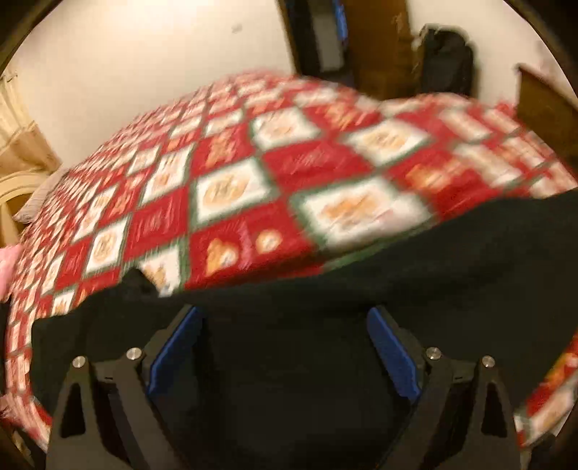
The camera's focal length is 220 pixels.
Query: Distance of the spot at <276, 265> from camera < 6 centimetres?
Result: no
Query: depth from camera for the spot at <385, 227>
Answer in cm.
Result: From the viewpoint of this photo, the spot at <385, 227> is 14 centimetres away.
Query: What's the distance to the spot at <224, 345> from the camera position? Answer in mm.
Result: The distance between the lens and the spot at <224, 345> is 110 millimetres.
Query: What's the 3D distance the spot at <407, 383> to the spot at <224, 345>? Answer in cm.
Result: The spot at <224, 345> lies at a distance from the spot at <407, 383> of about 9 centimetres.
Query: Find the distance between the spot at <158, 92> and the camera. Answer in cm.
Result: From the lens, the spot at <158, 92> is about 143 centimetres away.
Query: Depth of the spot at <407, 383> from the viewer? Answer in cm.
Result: The camera sees the spot at <407, 383> at a depth of 6 centimetres.
